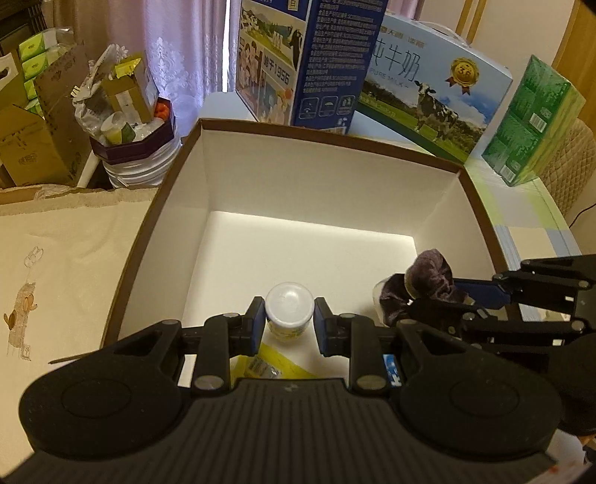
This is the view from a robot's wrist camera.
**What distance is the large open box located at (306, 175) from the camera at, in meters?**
about 0.247 meters

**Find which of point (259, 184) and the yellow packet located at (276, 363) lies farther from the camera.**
point (259, 184)

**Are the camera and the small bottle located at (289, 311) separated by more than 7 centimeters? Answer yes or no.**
yes

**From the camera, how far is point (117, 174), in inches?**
about 29.8 inches

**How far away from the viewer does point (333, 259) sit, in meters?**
about 0.282 meters

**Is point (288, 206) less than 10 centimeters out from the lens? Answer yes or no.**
no

